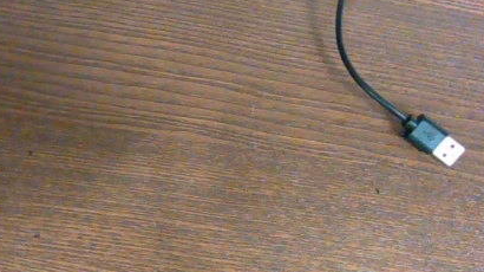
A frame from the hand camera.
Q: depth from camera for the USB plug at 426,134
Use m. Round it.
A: approximately 0.21 m
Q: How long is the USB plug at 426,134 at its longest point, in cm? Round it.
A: approximately 4 cm
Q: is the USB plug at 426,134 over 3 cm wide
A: nope
